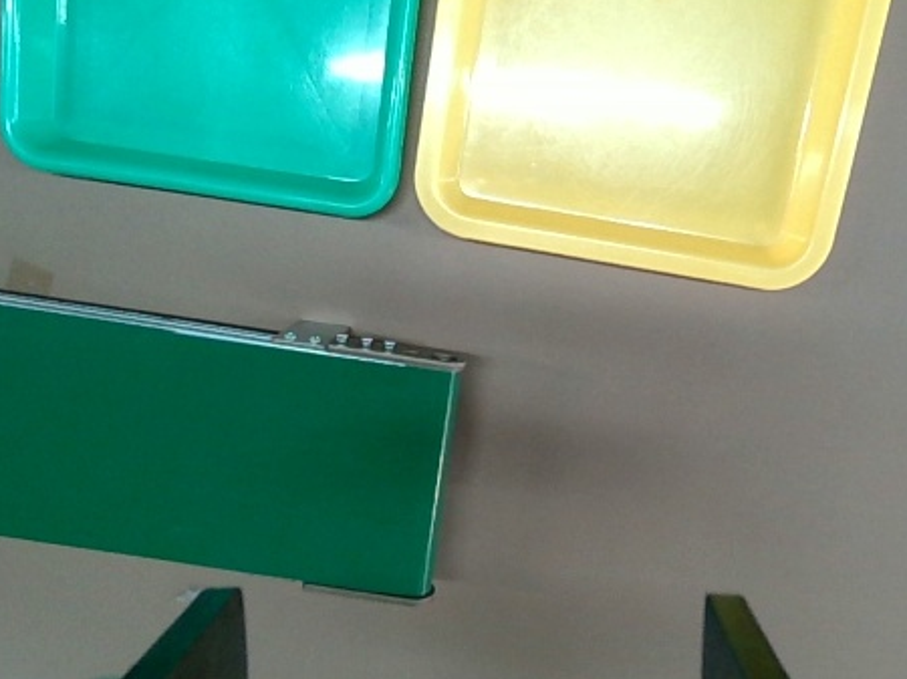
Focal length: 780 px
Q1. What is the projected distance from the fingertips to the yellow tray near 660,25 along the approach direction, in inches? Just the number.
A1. 13.8

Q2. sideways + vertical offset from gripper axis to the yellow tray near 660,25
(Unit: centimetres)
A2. 9.3 right / 21.2 up

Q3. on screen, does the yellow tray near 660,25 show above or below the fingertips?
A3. above

